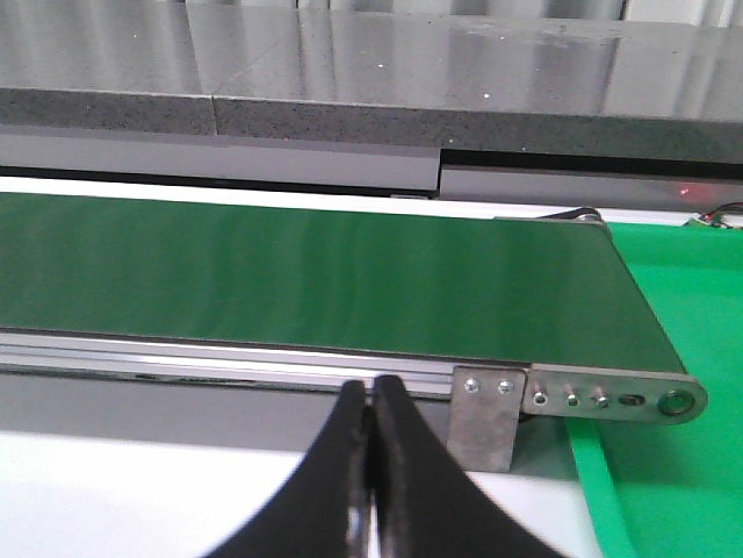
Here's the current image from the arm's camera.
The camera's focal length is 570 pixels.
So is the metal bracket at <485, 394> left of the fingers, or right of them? right
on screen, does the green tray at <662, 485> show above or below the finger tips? below
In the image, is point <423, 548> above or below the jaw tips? below
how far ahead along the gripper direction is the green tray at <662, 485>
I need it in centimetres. 13.9 centimetres
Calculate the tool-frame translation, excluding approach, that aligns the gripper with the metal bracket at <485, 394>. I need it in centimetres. right: 5.3 centimetres, down: 8.3 centimetres
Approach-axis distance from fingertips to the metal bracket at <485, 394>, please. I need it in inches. 5.4 inches
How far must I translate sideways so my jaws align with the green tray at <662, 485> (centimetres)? right: 14.6 centimetres
